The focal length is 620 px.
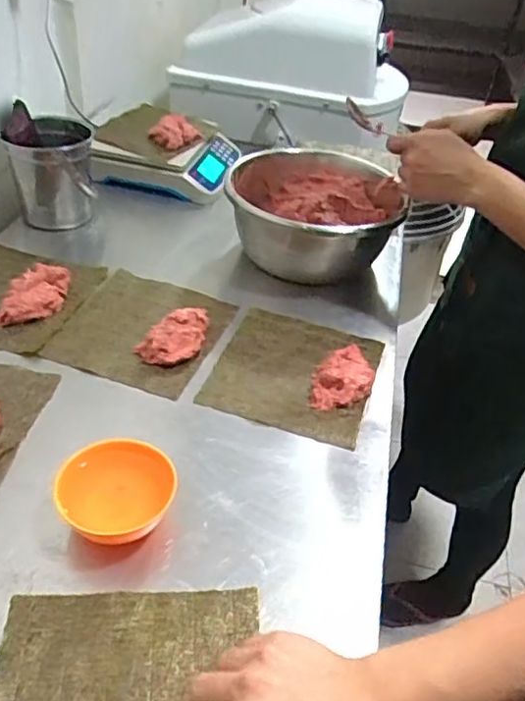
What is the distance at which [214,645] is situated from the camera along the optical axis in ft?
1.587

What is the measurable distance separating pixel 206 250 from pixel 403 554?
92.4 cm

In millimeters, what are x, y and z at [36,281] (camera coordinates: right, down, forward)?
(-291, -88, 796)

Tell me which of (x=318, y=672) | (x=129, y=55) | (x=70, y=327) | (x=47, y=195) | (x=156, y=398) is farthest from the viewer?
(x=129, y=55)

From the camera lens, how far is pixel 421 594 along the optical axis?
1.350 m

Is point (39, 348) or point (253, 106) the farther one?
point (253, 106)

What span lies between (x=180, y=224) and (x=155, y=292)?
0.275m

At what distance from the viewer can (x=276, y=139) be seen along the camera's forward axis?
1.396 metres

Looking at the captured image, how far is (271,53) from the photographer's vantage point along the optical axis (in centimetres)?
130.3

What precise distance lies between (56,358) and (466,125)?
0.665 metres

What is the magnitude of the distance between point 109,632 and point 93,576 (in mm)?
54

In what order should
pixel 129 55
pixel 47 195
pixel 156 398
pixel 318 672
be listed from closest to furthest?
1. pixel 318 672
2. pixel 156 398
3. pixel 47 195
4. pixel 129 55

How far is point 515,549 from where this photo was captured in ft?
4.956

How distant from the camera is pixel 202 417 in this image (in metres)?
0.678

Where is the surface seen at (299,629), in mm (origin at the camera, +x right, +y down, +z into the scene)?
(30, 230, 498)

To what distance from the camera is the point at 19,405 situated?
666 mm

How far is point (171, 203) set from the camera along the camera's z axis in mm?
1071

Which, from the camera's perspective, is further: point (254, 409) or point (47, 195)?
point (47, 195)

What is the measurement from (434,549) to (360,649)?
1.074 meters

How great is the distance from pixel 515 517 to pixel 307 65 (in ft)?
3.916

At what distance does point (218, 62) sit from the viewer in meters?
1.343

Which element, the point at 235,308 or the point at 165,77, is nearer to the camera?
the point at 235,308

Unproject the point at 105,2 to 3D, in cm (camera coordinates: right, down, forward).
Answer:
(-30.3, -66.7, 121.3)
